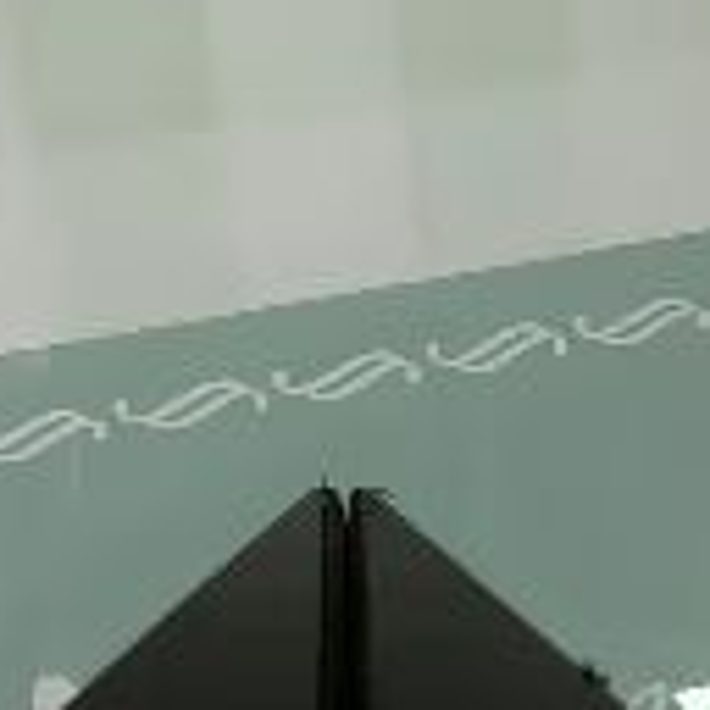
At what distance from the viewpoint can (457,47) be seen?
285 mm

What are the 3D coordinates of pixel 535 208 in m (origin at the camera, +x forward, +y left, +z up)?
(0.297, -0.040, 0.033)

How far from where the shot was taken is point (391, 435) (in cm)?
30.1

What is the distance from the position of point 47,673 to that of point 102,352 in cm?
7.3

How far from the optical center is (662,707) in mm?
331

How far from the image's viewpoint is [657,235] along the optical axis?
0.30m

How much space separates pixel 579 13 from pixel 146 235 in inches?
4.15

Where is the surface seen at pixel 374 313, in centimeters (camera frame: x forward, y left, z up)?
(29.4, -0.4, 0.9)

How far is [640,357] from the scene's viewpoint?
1.017ft

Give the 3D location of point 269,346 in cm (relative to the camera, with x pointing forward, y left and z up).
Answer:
(29.1, 1.9, 0.2)

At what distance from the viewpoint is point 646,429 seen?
314mm

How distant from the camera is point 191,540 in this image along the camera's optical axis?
29.6 cm

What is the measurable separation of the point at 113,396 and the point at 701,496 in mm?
142

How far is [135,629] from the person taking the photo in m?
0.30

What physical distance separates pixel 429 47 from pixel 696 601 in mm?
149

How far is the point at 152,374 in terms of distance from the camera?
11.29 inches

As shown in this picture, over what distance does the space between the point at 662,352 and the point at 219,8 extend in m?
0.13

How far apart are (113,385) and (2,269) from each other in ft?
0.11
